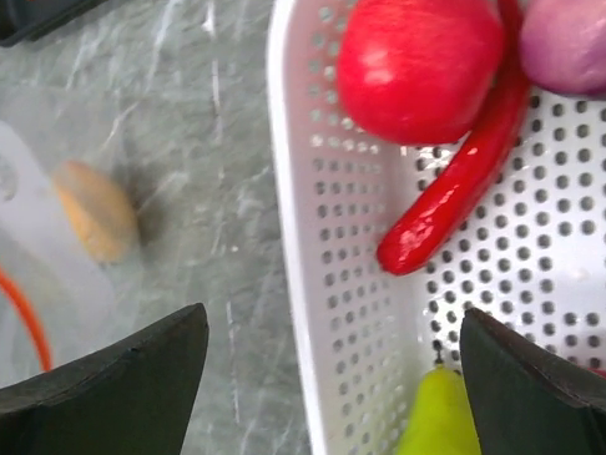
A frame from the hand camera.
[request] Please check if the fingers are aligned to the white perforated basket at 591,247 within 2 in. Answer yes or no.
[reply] no
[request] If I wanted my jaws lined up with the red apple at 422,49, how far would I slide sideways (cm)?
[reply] 3.5 cm to the right
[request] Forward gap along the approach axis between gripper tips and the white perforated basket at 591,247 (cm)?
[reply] 8.1 cm
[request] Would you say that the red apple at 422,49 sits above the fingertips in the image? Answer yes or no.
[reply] yes
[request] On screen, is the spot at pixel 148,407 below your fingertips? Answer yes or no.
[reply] yes
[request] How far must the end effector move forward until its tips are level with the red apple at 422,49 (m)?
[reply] 0.111 m
